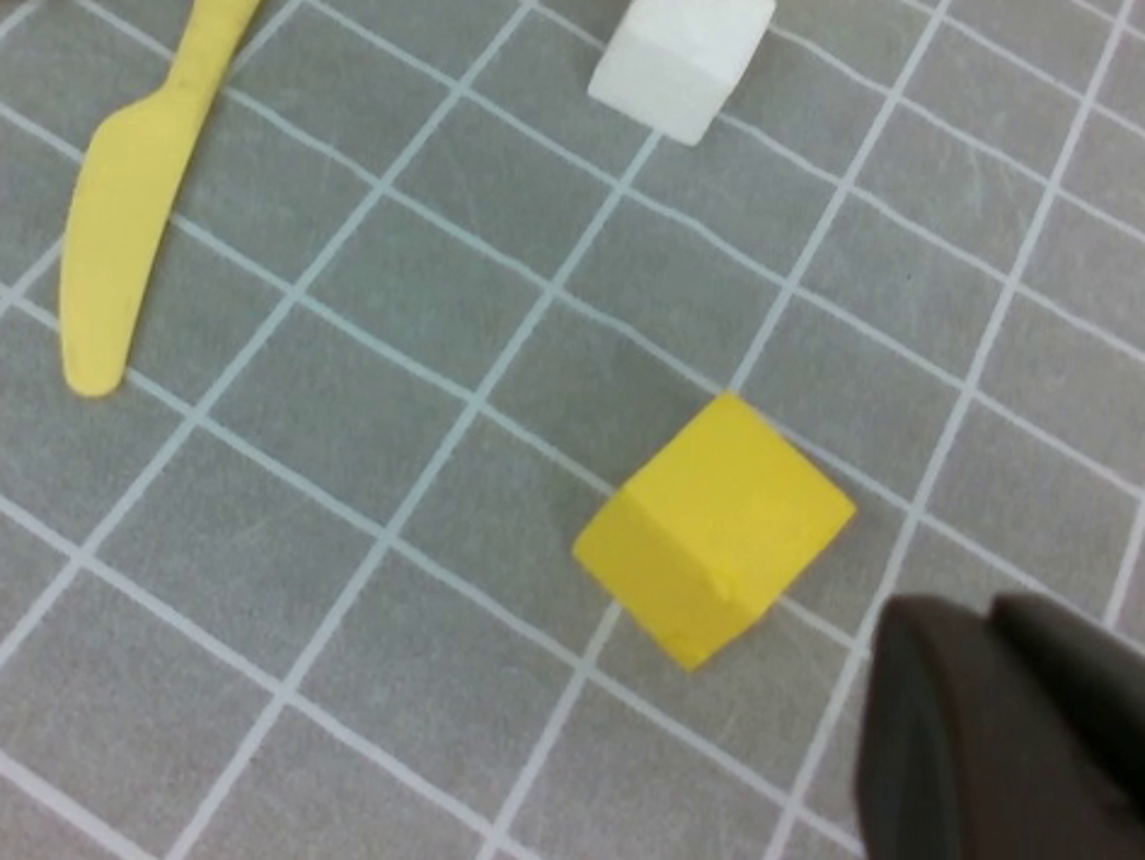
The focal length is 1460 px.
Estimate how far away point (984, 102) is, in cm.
40.9
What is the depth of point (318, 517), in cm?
30.3
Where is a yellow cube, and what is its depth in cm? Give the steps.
Pixel: (712, 519)
Edge pixels: (630, 613), (794, 448)
Span in the image = sqrt((794 - 630)^2 + (613 - 448)^2) = 233 px
True span: about 4.8 cm
Depth = focal length * true span / span in the image = 1460 * 4.8 / 233 = 30.1 cm
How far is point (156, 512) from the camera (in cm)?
29.6
